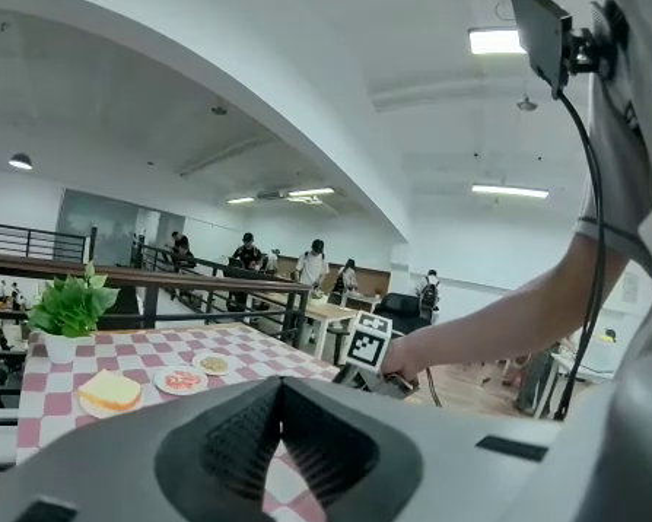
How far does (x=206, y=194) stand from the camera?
16.341 ft

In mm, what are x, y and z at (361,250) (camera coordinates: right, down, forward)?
(844, -262, 5370)

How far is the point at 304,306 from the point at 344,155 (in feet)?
5.076

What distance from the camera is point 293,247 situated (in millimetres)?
5653

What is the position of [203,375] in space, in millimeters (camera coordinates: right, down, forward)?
(-354, 350, 542)

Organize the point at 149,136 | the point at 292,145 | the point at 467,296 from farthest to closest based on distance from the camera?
the point at 467,296 > the point at 149,136 > the point at 292,145

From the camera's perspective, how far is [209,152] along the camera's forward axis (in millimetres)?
3930

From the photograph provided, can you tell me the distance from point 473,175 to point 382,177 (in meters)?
2.132

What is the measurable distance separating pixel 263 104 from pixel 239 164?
12.115 feet

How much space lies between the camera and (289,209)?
5.694m

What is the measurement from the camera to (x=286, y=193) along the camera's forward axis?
4844 mm

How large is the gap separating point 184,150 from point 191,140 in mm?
536

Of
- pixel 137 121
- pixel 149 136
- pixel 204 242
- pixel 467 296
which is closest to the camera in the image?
pixel 137 121

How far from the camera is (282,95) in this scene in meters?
1.333

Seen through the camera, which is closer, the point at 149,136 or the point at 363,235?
the point at 149,136

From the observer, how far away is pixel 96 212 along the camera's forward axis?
331.4 cm

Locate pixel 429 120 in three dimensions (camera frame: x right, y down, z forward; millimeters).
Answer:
(1523, -1948, 2789)

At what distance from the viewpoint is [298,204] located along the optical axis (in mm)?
5727

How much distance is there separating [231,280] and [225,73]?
1.234 metres

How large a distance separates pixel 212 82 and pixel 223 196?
4.702m

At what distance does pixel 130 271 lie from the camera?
730 millimetres

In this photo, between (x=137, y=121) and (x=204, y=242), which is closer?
(x=137, y=121)
